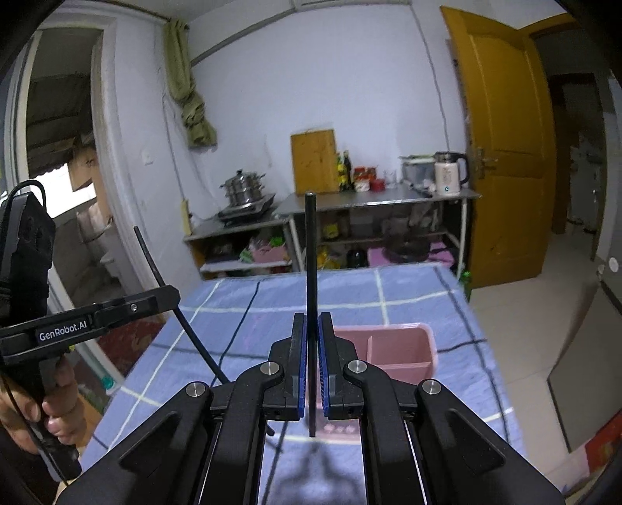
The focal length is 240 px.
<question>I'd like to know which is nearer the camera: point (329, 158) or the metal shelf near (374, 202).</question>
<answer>the metal shelf near (374, 202)</answer>
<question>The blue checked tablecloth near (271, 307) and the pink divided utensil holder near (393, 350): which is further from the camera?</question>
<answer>the blue checked tablecloth</answer>
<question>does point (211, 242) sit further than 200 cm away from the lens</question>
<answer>no</answer>
